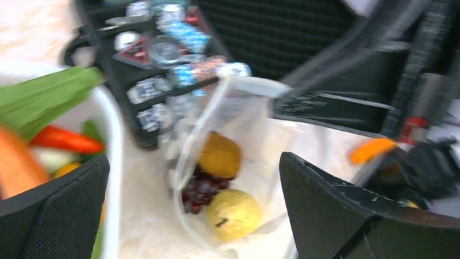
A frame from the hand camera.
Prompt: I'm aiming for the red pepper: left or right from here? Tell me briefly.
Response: Going by the photo, left.

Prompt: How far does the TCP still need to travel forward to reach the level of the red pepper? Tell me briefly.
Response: About 132 mm along the axis.

